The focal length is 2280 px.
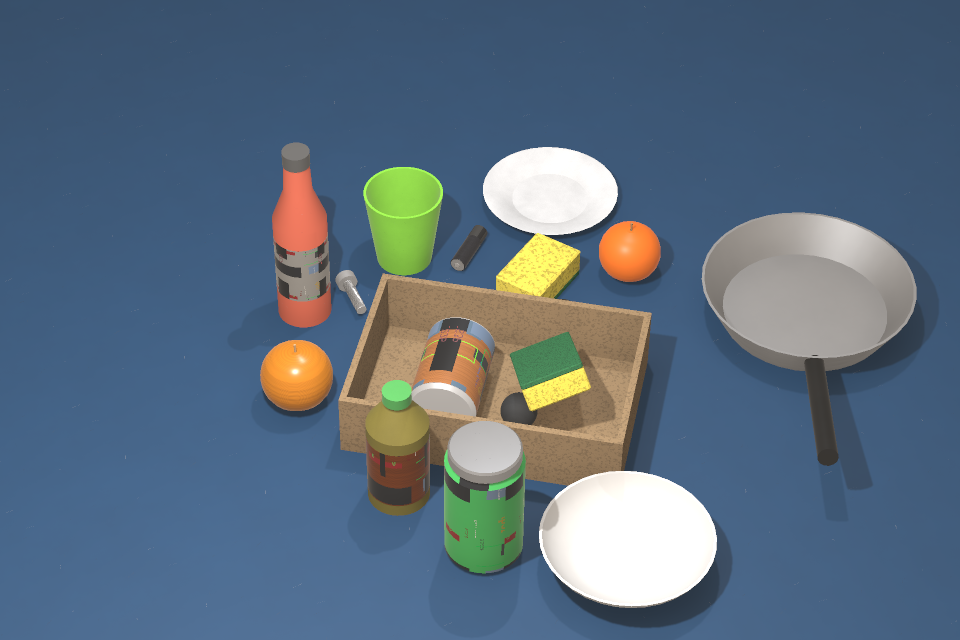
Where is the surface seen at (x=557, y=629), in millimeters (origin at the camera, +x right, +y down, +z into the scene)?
(77, 306, 2256)

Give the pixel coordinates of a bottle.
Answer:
(301, 244)

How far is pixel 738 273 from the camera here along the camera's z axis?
2.629m

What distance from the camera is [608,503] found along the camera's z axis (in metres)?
2.357

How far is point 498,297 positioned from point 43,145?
2.147 ft

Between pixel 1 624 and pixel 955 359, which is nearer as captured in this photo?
pixel 1 624

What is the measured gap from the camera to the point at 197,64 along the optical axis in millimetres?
2910

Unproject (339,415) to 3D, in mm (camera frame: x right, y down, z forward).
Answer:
(-147, 100, 2392)

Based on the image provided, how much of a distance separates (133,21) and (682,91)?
72.1cm

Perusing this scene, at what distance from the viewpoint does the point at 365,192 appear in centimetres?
258.1

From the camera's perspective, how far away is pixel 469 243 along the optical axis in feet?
8.664

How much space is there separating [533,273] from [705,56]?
51.0 centimetres

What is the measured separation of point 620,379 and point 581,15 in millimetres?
675

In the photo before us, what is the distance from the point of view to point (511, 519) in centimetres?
225.8

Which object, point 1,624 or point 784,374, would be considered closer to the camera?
point 1,624

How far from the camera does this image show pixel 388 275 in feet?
8.256

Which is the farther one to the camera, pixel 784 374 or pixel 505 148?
pixel 505 148

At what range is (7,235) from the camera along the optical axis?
267.1cm

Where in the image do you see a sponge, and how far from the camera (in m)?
[550,371], 2.381 m
